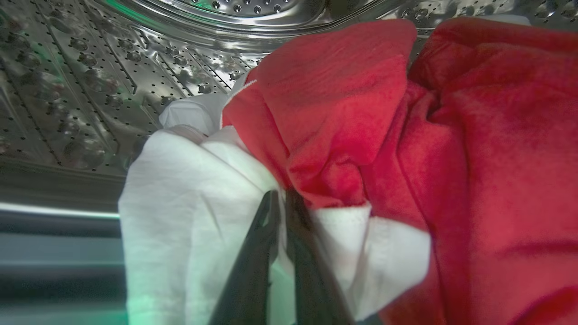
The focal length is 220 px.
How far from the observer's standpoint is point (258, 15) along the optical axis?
11.58 inches

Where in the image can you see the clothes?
(181, 203)

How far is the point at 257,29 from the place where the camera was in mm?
301

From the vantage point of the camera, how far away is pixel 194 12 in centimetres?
27.4
